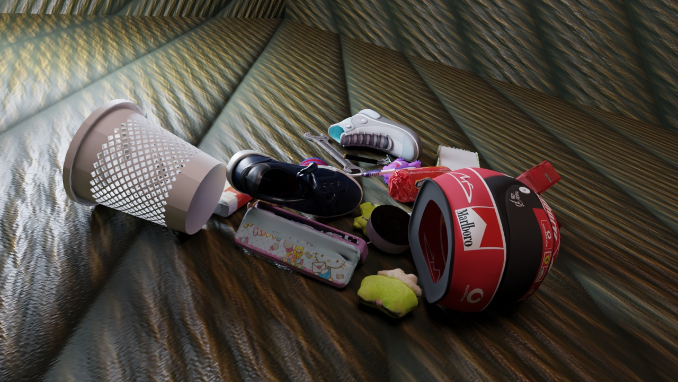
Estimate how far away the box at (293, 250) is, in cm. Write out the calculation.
Opposite edges: (245, 212), (364, 261)
True size ≈ 21.9 cm
Apparent size = √((364 - 245)² + (261 - 212)²) = 129 px
Focal length ≈ 490 px
Depth = focal length × true size / apparent size = 490 × 21.9 / 129 = 83.2 cm
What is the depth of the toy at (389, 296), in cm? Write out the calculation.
Opposite edges: (362, 280), (418, 303)
True size ≈ 9.5 cm
Apparent size = √((418 - 362)² + (303 - 280)²) = 61 px
Depth = focal length × true size / apparent size = 490 × 9.5 / 61 = 76.3 cm
